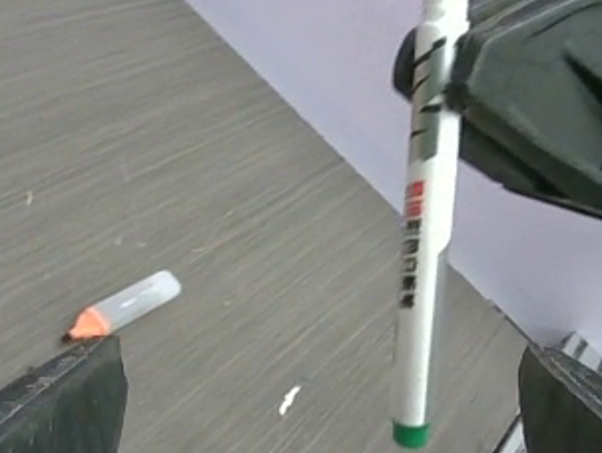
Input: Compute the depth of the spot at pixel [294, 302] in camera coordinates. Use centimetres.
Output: roughly 65.9 cm
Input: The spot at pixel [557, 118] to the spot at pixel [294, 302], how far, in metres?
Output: roughly 0.491 m
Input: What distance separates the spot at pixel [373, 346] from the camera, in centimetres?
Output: roughly 67.1 cm
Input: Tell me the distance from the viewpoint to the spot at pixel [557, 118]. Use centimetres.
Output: roughly 18.0 cm
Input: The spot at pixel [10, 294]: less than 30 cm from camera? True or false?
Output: false
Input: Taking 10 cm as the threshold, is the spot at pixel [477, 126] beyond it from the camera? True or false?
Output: true
